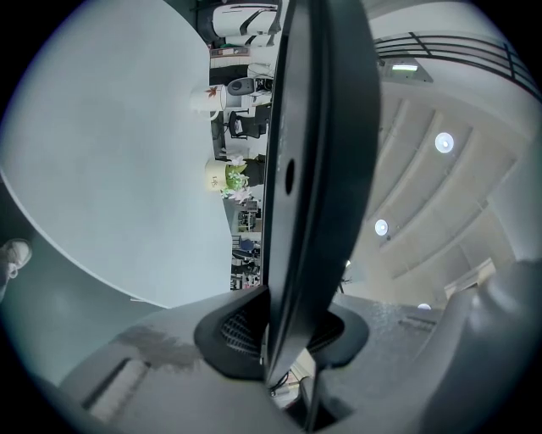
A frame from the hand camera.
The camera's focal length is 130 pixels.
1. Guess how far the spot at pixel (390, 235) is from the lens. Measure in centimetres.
~383.2 cm
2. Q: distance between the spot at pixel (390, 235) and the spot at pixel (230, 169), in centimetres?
~571.8 cm
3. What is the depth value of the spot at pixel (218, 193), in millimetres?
~628 mm
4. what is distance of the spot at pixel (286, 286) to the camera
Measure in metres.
~0.067 m
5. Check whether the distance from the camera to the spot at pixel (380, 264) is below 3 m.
no
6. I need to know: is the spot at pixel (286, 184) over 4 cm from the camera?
yes
